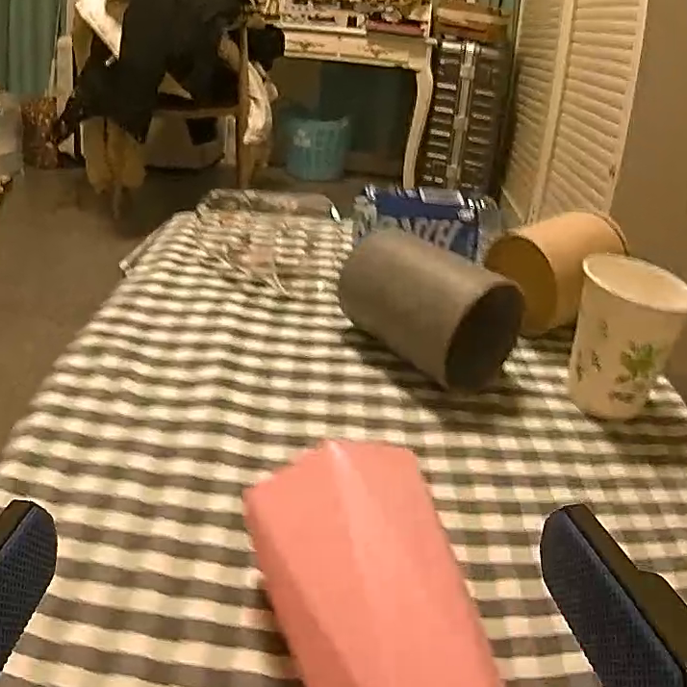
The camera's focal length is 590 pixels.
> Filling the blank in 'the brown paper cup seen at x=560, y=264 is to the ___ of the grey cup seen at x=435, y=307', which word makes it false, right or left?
Left.
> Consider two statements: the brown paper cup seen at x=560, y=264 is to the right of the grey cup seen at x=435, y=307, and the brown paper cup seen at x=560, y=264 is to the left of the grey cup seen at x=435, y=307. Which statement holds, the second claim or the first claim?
The first claim.
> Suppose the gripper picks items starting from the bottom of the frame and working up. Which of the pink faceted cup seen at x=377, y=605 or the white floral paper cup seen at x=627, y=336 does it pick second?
The white floral paper cup.
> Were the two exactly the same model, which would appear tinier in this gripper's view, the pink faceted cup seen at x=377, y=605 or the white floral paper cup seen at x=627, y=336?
The white floral paper cup.
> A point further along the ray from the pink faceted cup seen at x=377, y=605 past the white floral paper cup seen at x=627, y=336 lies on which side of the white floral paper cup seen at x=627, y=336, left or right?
Right.
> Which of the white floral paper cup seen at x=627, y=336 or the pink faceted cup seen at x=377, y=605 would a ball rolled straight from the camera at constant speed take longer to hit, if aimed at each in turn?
The white floral paper cup.
